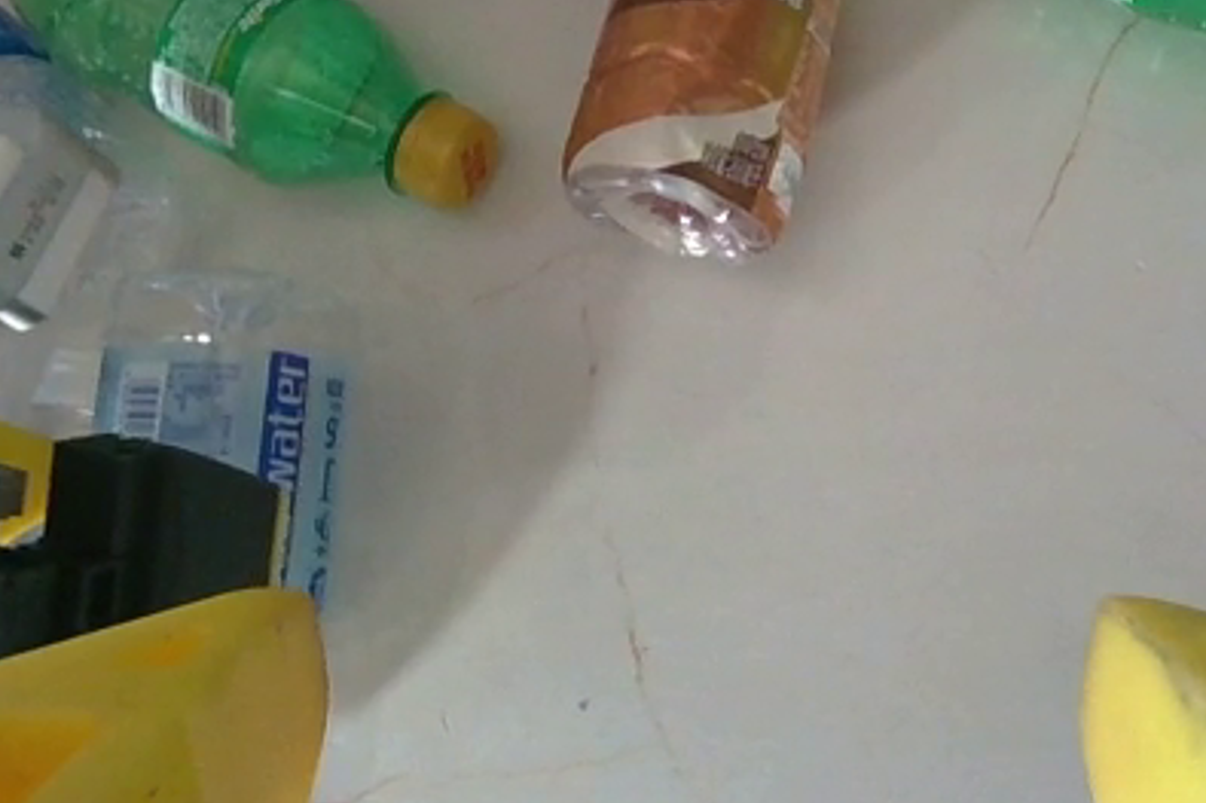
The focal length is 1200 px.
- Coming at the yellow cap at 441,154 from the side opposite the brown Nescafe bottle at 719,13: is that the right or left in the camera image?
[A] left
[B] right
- A
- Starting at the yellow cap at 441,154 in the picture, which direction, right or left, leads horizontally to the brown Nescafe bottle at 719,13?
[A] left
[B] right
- B
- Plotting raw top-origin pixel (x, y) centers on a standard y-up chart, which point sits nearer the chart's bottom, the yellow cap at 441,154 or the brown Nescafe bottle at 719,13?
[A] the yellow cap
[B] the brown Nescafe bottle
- B
